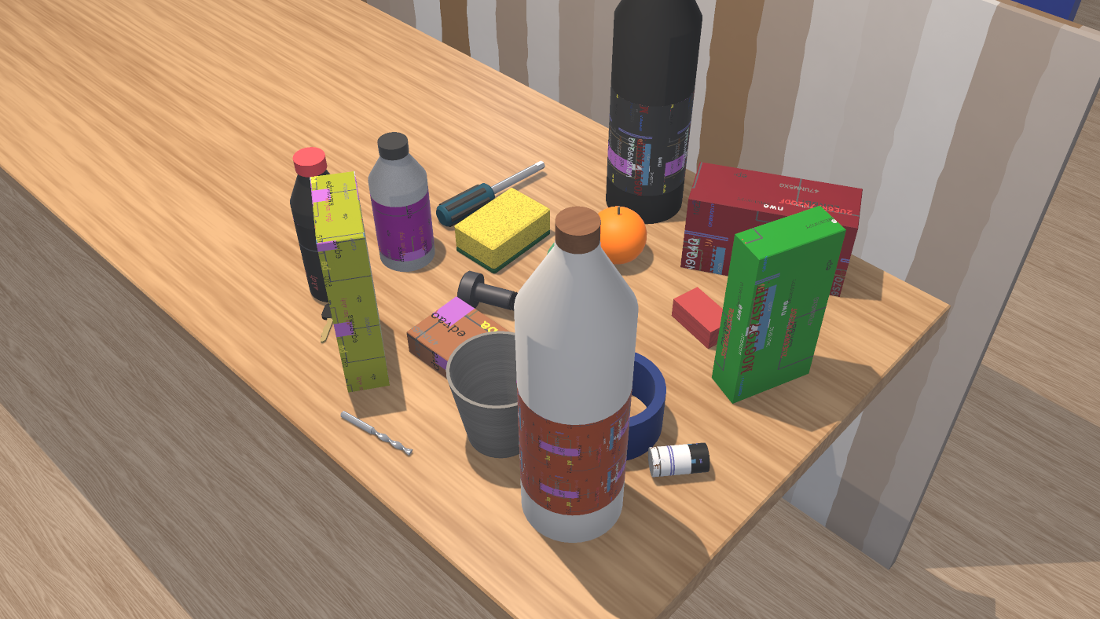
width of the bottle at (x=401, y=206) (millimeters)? 58 mm
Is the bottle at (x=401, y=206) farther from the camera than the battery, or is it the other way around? the bottle
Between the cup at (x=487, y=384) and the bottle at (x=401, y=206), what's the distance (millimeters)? 217 mm
